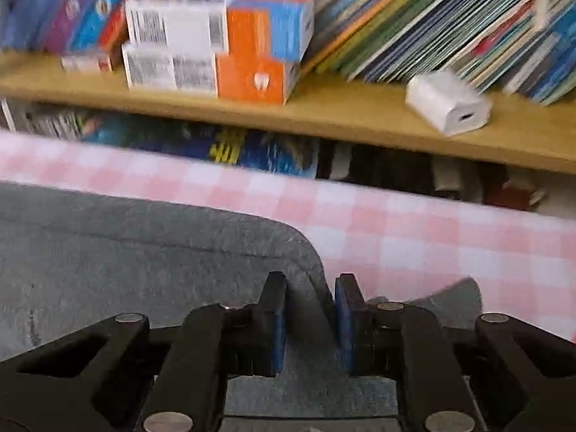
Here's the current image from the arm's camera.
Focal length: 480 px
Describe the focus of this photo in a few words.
Slightly soft and blurry
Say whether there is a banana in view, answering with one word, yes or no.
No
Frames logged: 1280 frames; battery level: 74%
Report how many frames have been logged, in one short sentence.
1280 frames have been logged.
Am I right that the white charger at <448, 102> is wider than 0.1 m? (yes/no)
No.
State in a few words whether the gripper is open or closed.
Partly open
